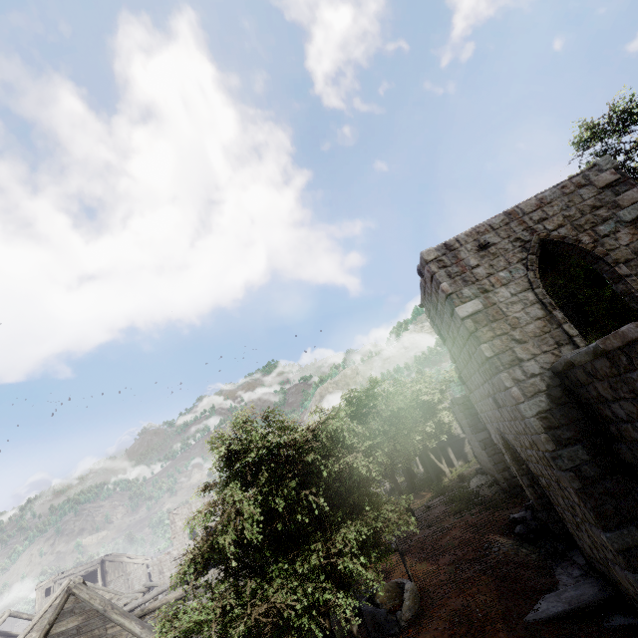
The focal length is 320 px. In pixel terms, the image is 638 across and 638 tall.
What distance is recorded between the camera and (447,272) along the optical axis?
31.6 feet

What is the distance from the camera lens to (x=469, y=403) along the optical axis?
1789 cm

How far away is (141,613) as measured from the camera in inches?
718

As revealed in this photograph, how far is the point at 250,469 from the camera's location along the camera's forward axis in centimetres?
877

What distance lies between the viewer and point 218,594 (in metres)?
6.79

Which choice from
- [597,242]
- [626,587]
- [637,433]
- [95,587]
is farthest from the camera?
[95,587]

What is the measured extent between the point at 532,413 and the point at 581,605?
5086mm

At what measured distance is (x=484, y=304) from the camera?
9.02 metres

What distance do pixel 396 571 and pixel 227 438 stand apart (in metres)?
11.6

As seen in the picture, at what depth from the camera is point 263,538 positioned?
7539 millimetres

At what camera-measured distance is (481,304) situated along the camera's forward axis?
9016 millimetres

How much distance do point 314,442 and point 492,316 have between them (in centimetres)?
595

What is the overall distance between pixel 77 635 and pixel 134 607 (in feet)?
69.1

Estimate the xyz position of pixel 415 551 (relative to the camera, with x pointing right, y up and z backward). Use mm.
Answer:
(4446, -10757, -14742)

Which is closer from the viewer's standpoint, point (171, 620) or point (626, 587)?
point (171, 620)

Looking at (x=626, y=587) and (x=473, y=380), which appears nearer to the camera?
(x=626, y=587)

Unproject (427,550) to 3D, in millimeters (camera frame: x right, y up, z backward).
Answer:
(4842, -10376, -14281)

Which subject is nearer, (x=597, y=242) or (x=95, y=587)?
(x=597, y=242)

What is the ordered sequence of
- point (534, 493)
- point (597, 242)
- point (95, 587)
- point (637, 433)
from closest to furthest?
point (637, 433) → point (597, 242) → point (534, 493) → point (95, 587)

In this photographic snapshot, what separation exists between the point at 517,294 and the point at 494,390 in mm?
2880

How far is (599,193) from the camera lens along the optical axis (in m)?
9.08

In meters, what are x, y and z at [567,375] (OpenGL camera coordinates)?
(5.81, -1.31, -7.45)

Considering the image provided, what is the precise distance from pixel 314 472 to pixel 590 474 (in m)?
6.25
